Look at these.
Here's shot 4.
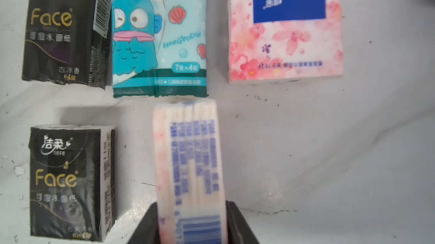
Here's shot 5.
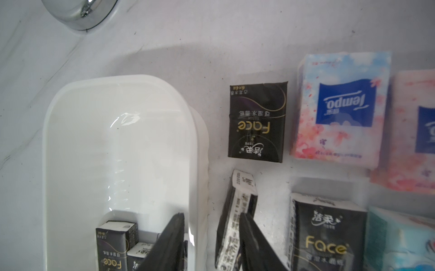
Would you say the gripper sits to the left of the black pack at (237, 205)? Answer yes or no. yes
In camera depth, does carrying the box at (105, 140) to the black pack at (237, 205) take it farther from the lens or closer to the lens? closer
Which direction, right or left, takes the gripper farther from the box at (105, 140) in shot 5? right
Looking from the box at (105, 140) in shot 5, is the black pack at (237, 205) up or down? down
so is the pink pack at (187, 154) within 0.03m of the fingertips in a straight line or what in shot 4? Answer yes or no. no
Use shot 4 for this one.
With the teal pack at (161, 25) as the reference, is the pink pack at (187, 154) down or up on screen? down
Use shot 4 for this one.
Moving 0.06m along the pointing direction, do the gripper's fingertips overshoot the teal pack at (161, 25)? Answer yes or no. yes
